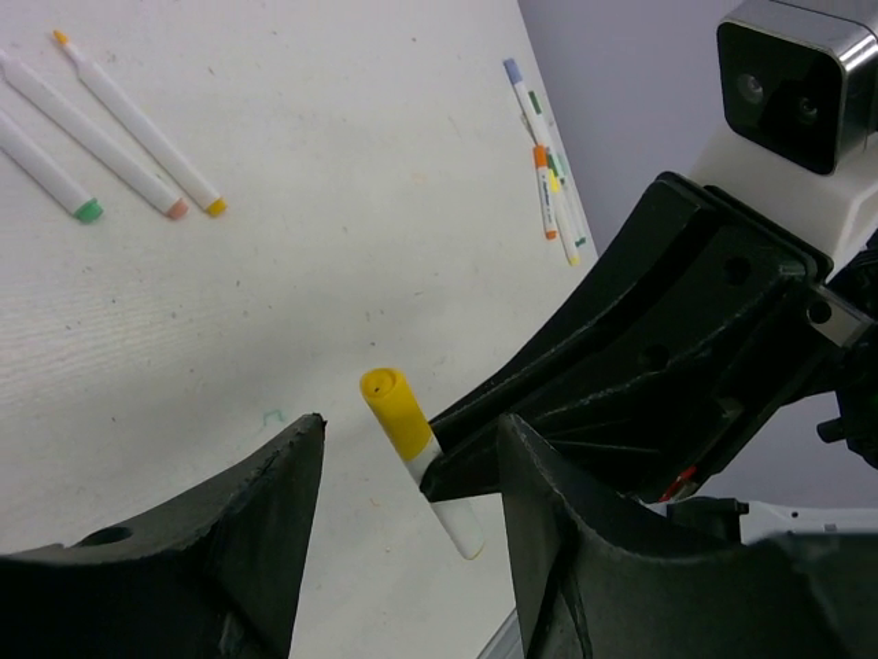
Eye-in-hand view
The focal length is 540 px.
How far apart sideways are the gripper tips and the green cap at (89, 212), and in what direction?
I'd say 0.163 m left.
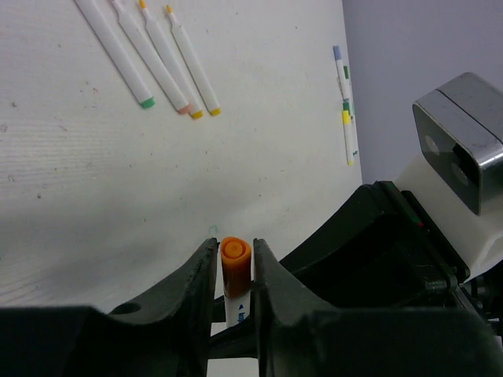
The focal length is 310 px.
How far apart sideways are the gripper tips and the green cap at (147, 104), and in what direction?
I'd say 0.084 m left.
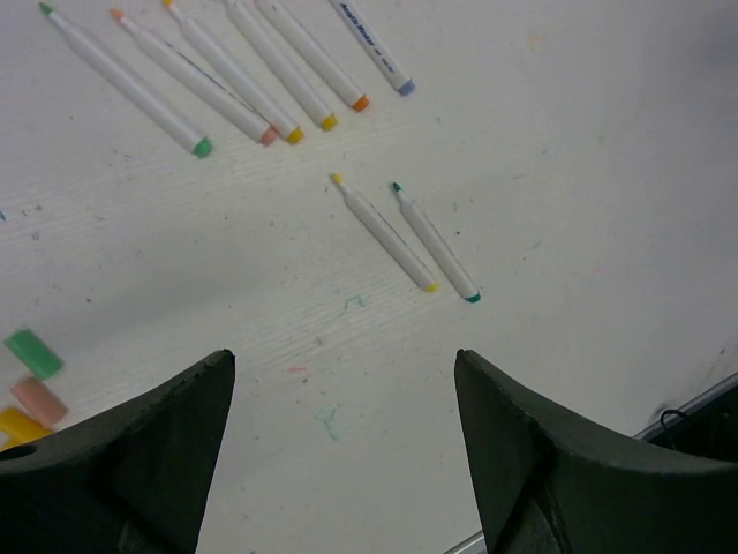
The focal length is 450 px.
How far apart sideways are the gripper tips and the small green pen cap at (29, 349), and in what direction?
I'd say 0.189 m left.
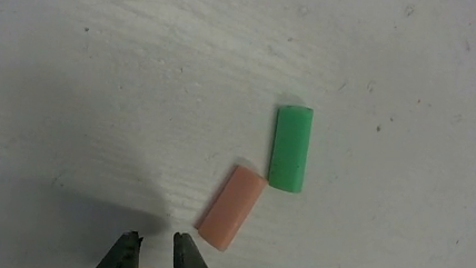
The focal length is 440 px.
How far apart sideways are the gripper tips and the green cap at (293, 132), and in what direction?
I'd say 0.046 m right.
